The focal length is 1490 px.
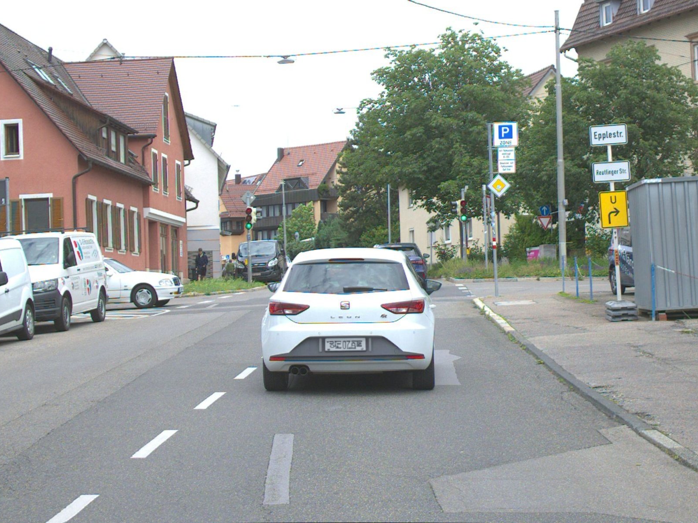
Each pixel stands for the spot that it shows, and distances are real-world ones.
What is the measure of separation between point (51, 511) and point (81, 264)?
20985 millimetres

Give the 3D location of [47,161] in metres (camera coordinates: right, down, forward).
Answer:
(-9.81, -3.25, 48.70)

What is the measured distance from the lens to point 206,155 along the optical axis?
254ft

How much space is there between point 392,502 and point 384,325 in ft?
17.1

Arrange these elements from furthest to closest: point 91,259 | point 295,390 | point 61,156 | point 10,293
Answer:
point 61,156
point 91,259
point 10,293
point 295,390

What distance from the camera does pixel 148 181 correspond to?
56733 millimetres

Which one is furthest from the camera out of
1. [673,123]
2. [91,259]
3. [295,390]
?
[673,123]

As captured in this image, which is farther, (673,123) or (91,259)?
(673,123)

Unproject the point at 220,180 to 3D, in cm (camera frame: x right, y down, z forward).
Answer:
(-664, -417, 7751)

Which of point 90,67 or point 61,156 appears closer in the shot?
point 61,156

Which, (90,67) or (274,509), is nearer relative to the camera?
(274,509)

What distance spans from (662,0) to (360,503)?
62.6 meters

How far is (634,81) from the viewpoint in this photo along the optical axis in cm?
5503

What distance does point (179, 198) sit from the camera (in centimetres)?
6132

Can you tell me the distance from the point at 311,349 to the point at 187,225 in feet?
165

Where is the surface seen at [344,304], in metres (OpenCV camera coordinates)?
(-0.05, 0.41, 14.06)

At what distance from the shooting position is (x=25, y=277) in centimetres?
2569

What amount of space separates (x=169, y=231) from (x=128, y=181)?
7312 millimetres

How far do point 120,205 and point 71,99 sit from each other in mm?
4014

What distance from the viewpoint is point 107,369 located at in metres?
19.0

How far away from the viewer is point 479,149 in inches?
2470

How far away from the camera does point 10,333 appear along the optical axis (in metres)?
24.4

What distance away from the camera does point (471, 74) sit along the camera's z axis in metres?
65.2
